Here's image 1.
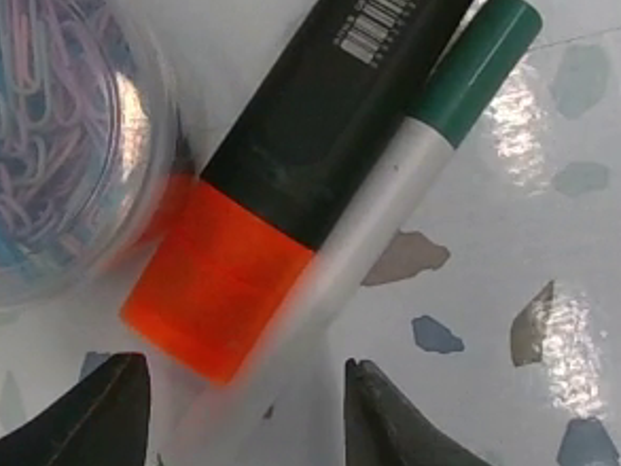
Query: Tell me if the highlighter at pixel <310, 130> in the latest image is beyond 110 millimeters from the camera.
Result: yes
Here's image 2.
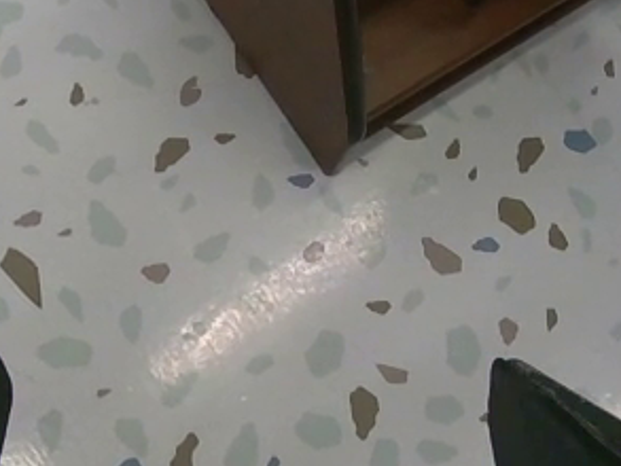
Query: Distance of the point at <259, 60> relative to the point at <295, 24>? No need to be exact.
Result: 55 millimeters
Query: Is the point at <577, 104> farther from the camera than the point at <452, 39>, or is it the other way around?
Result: the point at <577, 104>
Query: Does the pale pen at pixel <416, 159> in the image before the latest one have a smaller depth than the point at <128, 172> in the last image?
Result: yes
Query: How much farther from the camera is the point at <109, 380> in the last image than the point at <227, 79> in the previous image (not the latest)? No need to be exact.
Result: 152 millimeters
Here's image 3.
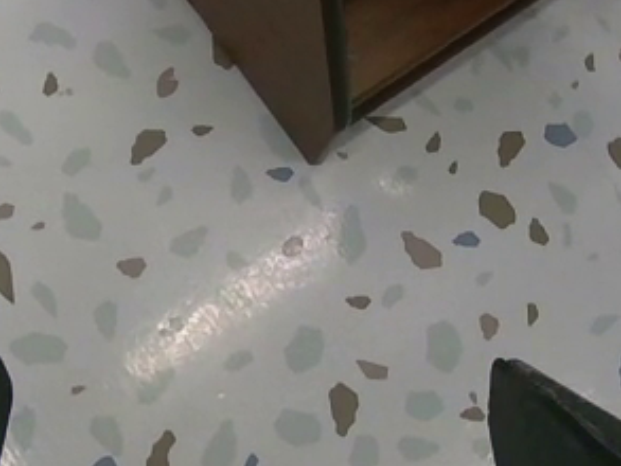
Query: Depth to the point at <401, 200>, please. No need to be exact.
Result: 358 millimeters
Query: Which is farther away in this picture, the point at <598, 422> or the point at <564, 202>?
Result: the point at <564, 202>
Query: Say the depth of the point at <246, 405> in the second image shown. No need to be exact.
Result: 328 millimeters
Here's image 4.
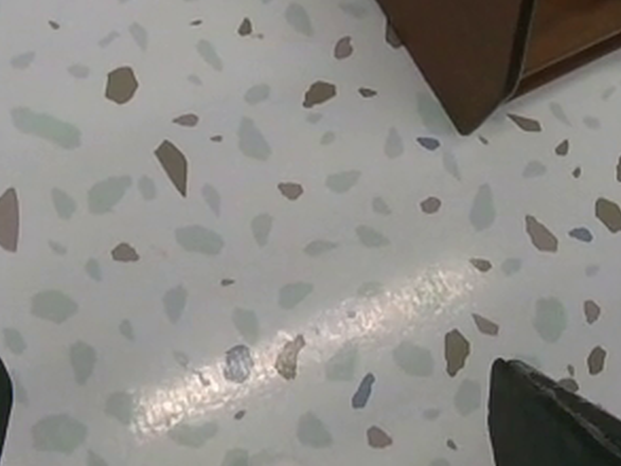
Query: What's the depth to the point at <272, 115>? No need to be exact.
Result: 381 millimeters
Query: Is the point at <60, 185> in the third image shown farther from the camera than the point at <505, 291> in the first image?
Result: yes
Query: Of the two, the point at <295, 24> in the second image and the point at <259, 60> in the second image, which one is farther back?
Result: the point at <259, 60> in the second image
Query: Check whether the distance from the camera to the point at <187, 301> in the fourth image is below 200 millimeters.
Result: no
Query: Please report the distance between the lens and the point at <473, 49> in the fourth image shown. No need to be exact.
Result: 362 millimeters
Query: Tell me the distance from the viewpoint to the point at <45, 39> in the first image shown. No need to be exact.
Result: 130 millimeters
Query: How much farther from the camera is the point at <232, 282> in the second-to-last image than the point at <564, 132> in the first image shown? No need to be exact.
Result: 164 millimeters
